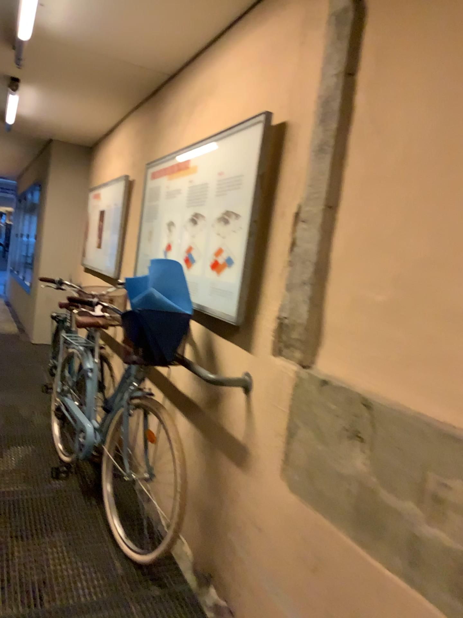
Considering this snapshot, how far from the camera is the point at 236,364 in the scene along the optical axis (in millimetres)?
2213

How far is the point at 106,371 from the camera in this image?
296 cm

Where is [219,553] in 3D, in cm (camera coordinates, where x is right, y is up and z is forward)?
(-5, -106, 215)

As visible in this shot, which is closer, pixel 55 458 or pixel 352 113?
pixel 352 113

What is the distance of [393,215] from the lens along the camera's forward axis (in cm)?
152

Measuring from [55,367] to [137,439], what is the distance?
1.23m

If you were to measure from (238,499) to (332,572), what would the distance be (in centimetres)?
62

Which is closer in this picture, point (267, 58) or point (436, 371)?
point (436, 371)

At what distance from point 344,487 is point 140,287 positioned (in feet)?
4.10

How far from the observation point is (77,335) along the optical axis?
3.17 meters

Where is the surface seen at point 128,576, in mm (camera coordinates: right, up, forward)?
(-428, -1143, 2117)

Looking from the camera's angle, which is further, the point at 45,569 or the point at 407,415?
the point at 45,569

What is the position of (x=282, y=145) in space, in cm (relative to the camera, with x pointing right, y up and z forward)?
(21, 65, 209)

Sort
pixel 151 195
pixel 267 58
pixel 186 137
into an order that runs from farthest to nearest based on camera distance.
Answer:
pixel 151 195
pixel 186 137
pixel 267 58

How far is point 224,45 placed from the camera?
2.79 m

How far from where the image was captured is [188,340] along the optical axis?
2584mm

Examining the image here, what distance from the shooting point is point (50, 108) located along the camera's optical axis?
4.56 meters

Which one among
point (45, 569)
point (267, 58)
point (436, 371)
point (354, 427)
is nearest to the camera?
point (436, 371)

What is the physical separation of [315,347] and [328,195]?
1.79 feet

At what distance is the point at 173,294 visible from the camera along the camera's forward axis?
2.37m

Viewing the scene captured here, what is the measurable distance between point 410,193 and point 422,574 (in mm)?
1003

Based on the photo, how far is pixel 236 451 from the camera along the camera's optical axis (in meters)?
2.14

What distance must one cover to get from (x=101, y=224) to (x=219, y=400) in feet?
9.96
